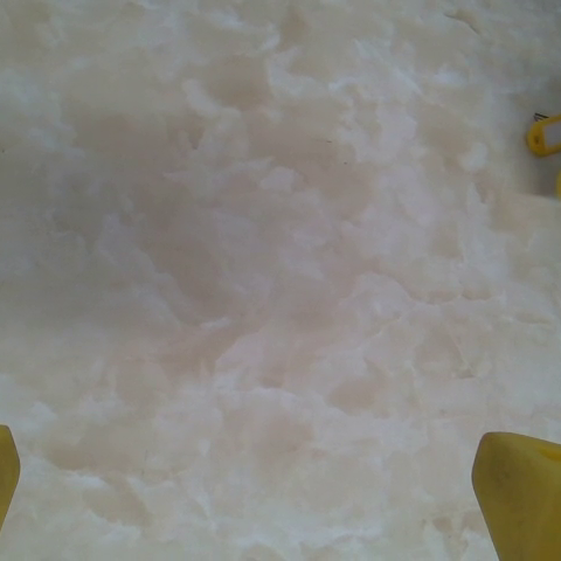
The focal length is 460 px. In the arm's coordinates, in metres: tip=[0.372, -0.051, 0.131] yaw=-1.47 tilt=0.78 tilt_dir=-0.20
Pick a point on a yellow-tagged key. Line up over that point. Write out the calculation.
Yellow-tagged key: at (559, 131)
Spot straight below the gripper: (169, 433)
Error right in the picture ~ 0.244 m
Error up in the picture ~ 0.189 m
Picture right, in the arm's axes = (cos(yaw), sin(yaw)) = (cos(-1.47), sin(-1.47)) = (0.101, -0.995)
Picture up, in the arm's axes = (-sin(yaw), cos(yaw)) = (0.995, 0.101)
Move = error right * picture right + error up * picture up = 0.244 * (0.101, -0.995) + 0.189 * (0.995, 0.101) = (0.213, -0.224) m
Target = tip + move = (0.372, -0.051) + (0.213, -0.224) = (0.585, -0.275) m
Length of the move = sqrt(0.213**2 + (-0.224)**2) = 0.309 m
Lined up before moving (within 0.02 m)? 0.309 >= 0.02, so no
